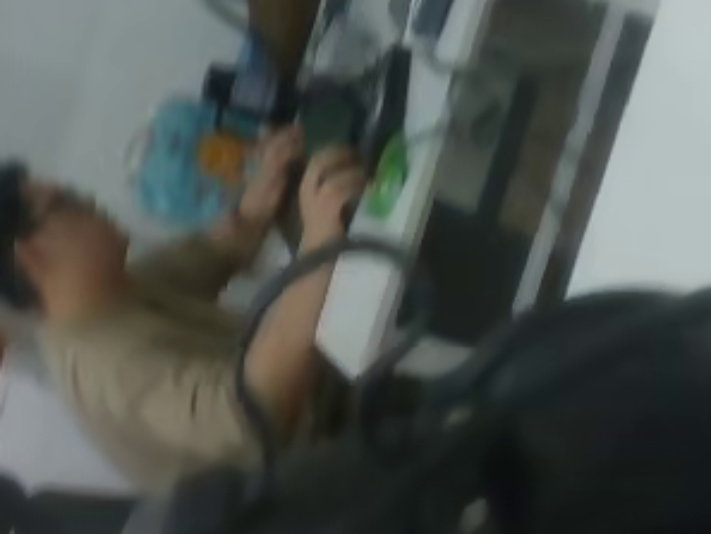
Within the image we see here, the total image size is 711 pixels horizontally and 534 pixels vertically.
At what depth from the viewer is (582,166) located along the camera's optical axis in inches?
62.35

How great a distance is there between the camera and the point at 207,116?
7.369 ft

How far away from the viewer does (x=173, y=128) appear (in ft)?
7.578

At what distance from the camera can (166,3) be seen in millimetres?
2361

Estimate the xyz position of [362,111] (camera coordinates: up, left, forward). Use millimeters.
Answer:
(188, -9, 1747)

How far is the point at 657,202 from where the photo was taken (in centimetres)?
77.6

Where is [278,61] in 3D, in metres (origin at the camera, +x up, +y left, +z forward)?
(0.299, 0.111, 2.105)

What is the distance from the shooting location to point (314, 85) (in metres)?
1.990

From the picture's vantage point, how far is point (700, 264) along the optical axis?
2.358ft

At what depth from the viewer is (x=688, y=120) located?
0.768m

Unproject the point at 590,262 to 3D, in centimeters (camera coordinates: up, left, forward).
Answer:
(0.3, -13.4, 83.0)

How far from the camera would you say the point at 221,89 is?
2211mm
